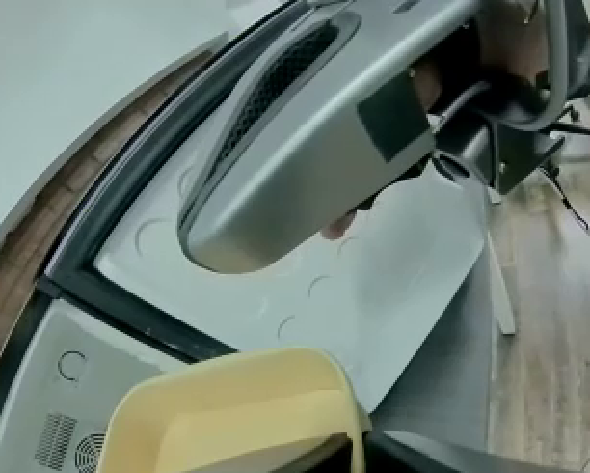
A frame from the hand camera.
Relative to the camera, the thin yellow wall located at [222, 416] sits at a depth of 15 cm.
Measured from the camera, the spot at pixel [357, 267] is 35 cm away.
The distance from the camera to the spot at pixel [390, 253] is 37 cm.
In camera coordinates, the spot at pixel [122, 313] has a depth of 24 cm.
From the camera's viewpoint, the closer of the spot at pixel [321, 257] and the spot at pixel [209, 396] is the spot at pixel [209, 396].
From the lens, the spot at pixel [126, 103] is about 85 cm away.
The depth at the spot at pixel [394, 116] is 7 cm.
